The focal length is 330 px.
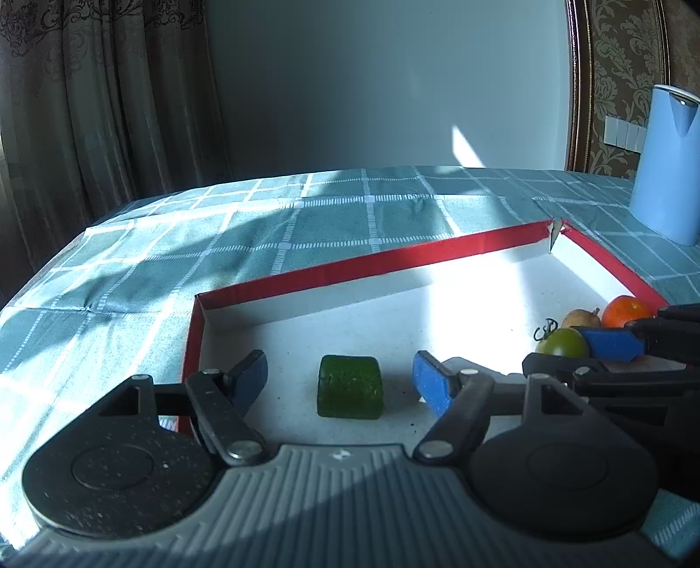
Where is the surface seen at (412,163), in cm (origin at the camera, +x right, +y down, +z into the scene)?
(24.2, -38.4, 103.7)

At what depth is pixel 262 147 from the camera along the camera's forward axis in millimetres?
1144

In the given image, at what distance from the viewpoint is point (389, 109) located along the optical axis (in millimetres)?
959

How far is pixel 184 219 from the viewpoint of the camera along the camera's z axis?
0.421m

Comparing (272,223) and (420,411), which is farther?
(272,223)

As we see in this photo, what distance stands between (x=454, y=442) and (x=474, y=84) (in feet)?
3.508

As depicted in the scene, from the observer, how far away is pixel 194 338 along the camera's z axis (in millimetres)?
179

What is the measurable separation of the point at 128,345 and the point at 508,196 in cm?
48.4

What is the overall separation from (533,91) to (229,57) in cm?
106.3

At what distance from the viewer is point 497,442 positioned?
0.058m

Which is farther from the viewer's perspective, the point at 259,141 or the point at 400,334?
the point at 259,141

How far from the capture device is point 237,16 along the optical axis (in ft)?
2.839

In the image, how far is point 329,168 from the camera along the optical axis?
3.714 feet

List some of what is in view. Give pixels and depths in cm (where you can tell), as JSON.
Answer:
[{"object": "green tomato", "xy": [562, 343], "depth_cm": 14.8}, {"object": "brown fruit", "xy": [580, 318], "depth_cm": 17.1}, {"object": "orange", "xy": [626, 311]}, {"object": "red-rimmed white tray", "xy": [350, 267], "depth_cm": 23.1}, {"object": "green cucumber chunk", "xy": [350, 387], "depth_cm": 14.7}, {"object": "light blue kettle", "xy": [667, 166]}]

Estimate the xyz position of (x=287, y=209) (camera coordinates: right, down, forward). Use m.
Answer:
(-0.069, -0.087, 0.412)

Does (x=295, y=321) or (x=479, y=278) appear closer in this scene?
(x=295, y=321)

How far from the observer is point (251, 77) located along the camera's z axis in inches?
39.31

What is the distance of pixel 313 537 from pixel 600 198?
2.002 feet
